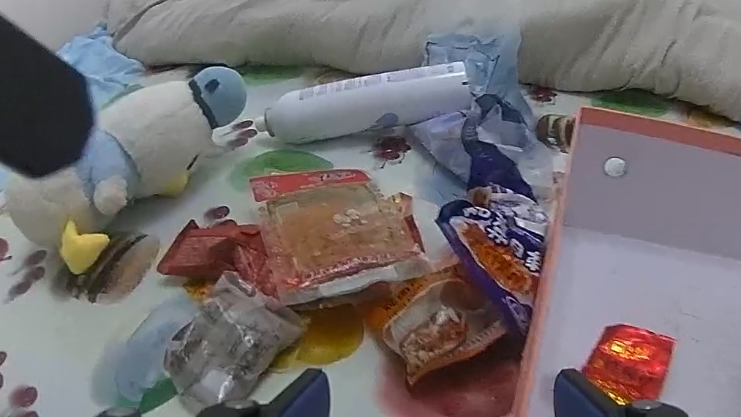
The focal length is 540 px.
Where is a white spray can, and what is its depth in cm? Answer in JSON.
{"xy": [410, 96], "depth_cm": 54.0}
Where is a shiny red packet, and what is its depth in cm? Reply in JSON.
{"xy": [630, 360], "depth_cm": 34.7}
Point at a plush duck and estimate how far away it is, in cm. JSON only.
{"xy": [146, 142], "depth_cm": 43.0}
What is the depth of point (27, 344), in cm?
34.3
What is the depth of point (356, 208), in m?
0.424
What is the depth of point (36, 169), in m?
0.068
